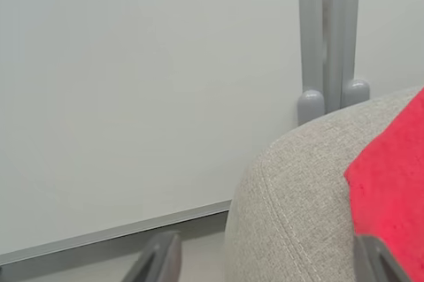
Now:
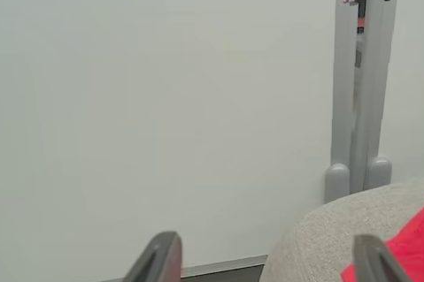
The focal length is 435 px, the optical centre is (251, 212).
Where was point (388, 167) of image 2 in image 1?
[365, 89]
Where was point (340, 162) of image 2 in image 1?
[313, 89]
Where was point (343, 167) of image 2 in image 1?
[317, 94]
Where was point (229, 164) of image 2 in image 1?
[190, 100]
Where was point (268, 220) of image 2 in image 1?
[239, 160]
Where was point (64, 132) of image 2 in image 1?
out of view
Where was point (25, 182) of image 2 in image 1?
out of view
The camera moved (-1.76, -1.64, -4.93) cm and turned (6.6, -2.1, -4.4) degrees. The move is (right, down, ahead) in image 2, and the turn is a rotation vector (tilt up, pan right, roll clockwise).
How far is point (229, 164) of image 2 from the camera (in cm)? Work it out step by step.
Match in image 1: (190, 100)
Lens distortion: small
Corrected for the turn = (190, 100) rotated by (-6.6, 2.1, 4.4) degrees = (214, 149)
Parallax in x = 214 − 229 = -15 px
Pixels from centre = 214 − 251 = -37 px
Depth = (focal length × move right − pixels from centre × move ahead) / parallax = (435 × (-1.76) − (-37) × (-4.93)) / (-15) = (-765.6 − 182.41) / (-15) = -948.01 / (-15) = 63.2 cm
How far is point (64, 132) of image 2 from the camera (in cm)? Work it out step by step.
Match in image 1: out of view, so can't triangulate
Depth by eye ≈ 56.8 cm
